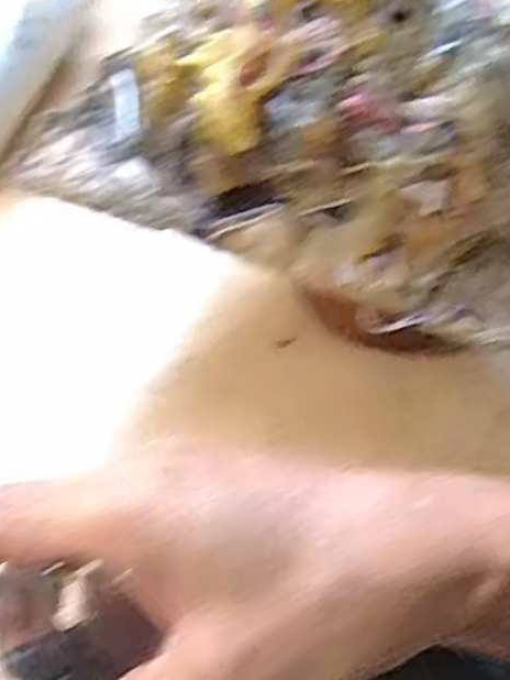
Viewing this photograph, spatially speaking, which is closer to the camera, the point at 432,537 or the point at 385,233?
the point at 432,537

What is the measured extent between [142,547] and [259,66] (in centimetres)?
12.7

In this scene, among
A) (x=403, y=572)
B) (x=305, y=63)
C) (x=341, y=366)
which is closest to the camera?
(x=403, y=572)

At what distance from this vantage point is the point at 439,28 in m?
0.228

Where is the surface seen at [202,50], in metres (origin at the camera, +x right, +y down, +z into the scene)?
(-0.014, -0.078, 0.242)

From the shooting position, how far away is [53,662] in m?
0.200

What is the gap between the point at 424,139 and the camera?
23.0 cm

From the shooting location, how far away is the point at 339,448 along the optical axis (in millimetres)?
297

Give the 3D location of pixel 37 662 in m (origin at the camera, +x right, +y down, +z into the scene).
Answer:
(-0.051, 0.076, 0.199)

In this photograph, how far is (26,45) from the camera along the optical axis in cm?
36.1

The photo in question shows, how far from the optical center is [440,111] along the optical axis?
0.228 m

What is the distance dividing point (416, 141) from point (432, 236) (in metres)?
0.025

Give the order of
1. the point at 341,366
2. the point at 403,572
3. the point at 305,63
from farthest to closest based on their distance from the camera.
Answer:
the point at 341,366 → the point at 305,63 → the point at 403,572

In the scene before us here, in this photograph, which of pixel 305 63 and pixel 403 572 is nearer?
pixel 403 572

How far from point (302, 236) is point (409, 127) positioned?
42mm

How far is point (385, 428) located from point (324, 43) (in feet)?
0.425

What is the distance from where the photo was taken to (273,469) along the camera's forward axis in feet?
0.597

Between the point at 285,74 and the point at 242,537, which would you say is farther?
the point at 285,74

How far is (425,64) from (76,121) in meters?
0.112

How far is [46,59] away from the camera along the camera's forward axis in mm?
371

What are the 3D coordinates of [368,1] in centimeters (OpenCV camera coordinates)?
(2.9, -8.5, 22.5)

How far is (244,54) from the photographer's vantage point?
0.231 m

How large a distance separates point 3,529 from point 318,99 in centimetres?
13.3
